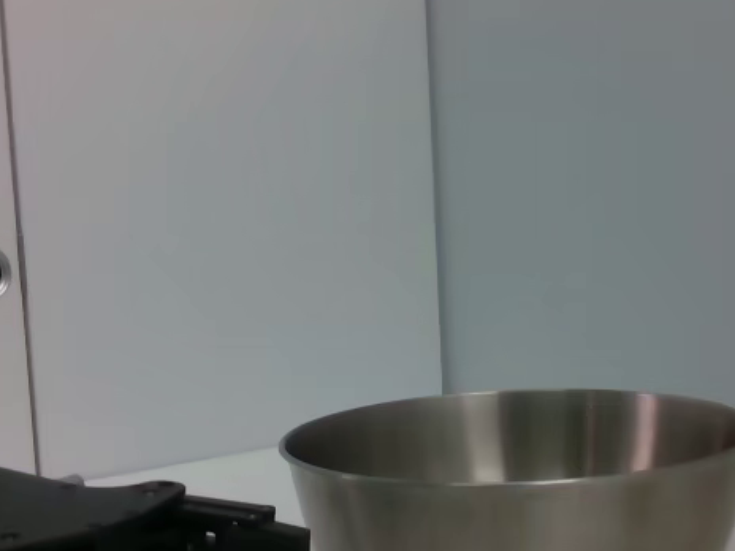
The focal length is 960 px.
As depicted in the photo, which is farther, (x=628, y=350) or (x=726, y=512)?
(x=628, y=350)

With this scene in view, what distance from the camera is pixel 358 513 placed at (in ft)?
1.235

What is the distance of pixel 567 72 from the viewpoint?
0.848 metres

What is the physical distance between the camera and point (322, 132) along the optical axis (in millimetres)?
949

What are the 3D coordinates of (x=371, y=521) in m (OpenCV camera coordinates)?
(0.002, 0.096, 0.373)

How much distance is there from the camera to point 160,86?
865mm

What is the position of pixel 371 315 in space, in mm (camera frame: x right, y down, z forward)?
(4, 41, 978)

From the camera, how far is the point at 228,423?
0.893m

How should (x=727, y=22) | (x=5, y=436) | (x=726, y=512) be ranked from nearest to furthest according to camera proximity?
(x=726, y=512), (x=727, y=22), (x=5, y=436)

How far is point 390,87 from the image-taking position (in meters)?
0.992

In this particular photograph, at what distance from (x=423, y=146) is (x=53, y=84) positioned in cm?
37.3

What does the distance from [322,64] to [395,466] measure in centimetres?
53.0

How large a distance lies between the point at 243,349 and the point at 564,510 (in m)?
0.587

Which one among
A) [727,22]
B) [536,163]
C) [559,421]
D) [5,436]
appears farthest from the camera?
[536,163]

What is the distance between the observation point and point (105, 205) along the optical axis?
33.02 inches

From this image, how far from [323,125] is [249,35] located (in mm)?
109

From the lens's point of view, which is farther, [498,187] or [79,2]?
[498,187]

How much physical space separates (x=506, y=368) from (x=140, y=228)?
0.375m

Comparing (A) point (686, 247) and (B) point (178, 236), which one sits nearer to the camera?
(A) point (686, 247)

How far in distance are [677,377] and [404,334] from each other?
0.315m

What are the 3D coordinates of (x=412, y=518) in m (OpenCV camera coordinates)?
(0.017, 0.092, 0.362)

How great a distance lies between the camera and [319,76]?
949mm

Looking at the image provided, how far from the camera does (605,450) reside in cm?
51.6
